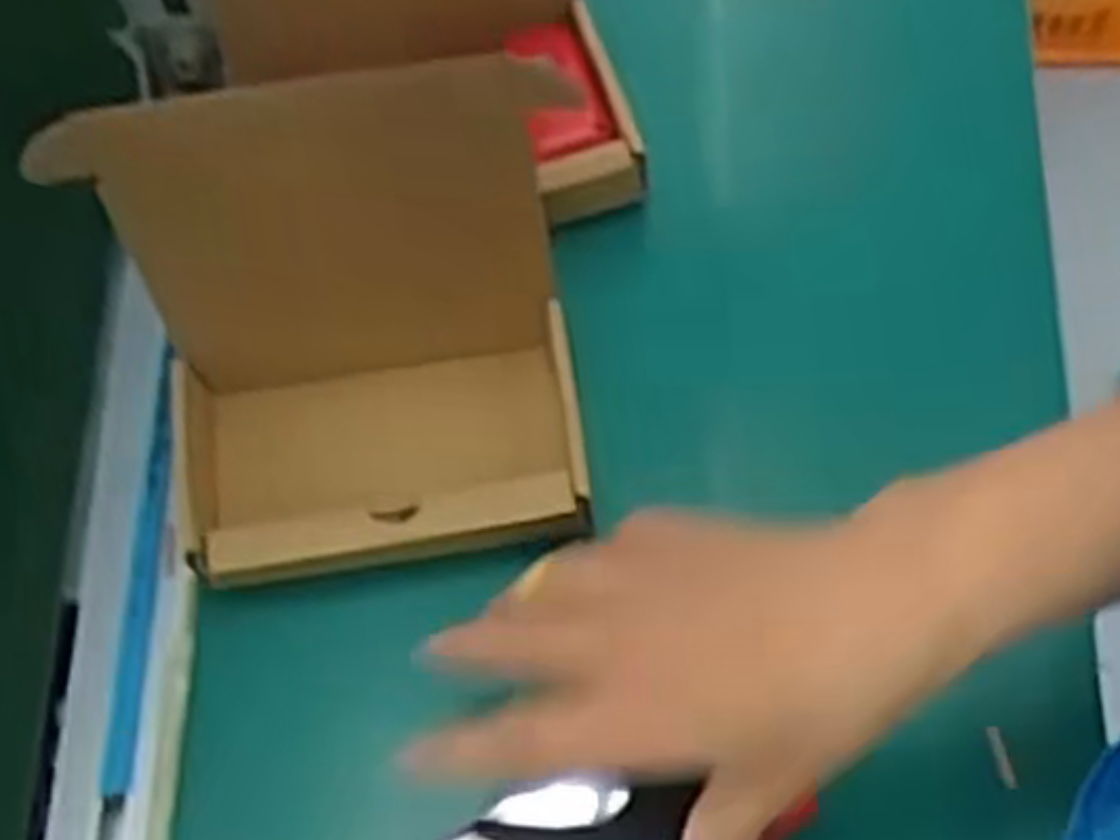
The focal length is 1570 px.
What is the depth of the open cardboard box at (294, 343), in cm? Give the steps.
Edge pixels: (20, 173), (534, 173)
Physical size ≈ 16.7 cm
Apparent size = 534 - 20 = 514 px
Depth = focal length · physical size / apparent size = 1570 · 16.7 / 514 = 51.0 cm
